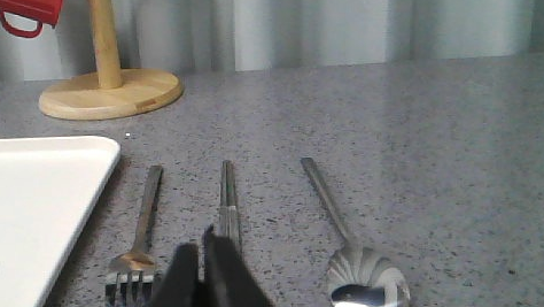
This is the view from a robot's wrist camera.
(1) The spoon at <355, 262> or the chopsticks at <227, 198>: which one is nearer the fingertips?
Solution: The spoon.
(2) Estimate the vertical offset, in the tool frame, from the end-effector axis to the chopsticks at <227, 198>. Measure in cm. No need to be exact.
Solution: 10 centimetres down.
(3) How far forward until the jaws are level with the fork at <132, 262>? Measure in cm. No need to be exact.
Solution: 14 centimetres.
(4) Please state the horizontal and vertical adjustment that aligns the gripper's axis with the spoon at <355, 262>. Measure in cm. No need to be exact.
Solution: 8 centimetres right, then 9 centimetres down.
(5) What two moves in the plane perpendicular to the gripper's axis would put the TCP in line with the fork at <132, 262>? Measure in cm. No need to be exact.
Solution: 4 centimetres left, then 9 centimetres down.
